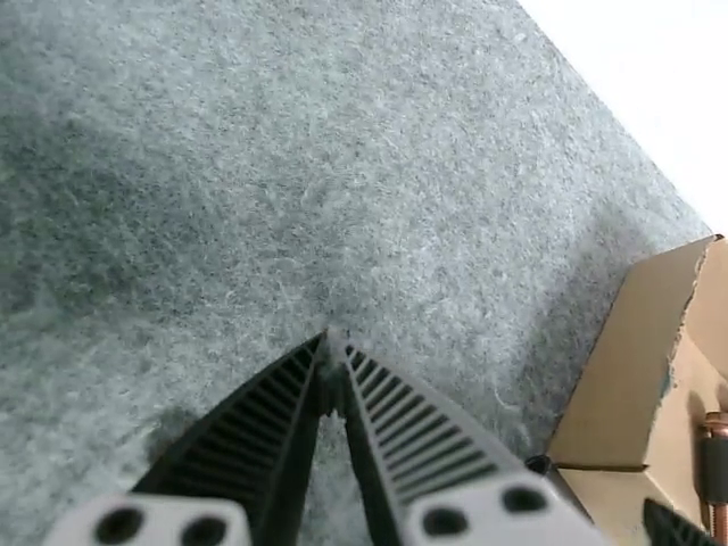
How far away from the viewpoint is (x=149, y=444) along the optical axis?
6.19 inches

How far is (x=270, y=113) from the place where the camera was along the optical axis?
0.216 metres

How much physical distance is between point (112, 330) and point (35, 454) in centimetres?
3.9

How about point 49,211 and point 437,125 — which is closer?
point 49,211

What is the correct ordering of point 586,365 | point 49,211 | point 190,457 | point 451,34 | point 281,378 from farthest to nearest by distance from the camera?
point 451,34 → point 586,365 → point 49,211 → point 281,378 → point 190,457

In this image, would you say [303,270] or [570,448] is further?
[570,448]

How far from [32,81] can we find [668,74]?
1.149ft

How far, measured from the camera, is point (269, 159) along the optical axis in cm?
20.9

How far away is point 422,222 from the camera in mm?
240

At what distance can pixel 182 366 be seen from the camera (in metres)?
0.168

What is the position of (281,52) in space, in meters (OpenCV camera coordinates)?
(-0.036, -0.098, 0.229)

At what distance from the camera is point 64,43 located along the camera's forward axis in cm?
18.2

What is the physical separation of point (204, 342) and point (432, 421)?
0.340 ft

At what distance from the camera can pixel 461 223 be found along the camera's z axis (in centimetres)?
25.3

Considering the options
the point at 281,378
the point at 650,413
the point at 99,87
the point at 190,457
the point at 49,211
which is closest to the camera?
the point at 190,457

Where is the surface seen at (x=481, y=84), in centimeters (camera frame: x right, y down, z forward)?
(6.8, -10.8, 29.5)

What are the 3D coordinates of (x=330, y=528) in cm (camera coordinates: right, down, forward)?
(-1.1, 8.7, 17.6)

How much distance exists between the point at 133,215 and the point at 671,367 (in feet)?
0.720

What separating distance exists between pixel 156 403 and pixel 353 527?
0.080 m

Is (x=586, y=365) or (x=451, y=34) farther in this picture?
(x=451, y=34)

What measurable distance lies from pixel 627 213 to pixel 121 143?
0.296 metres

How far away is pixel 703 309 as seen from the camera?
30.5 cm

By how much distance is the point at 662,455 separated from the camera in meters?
0.272
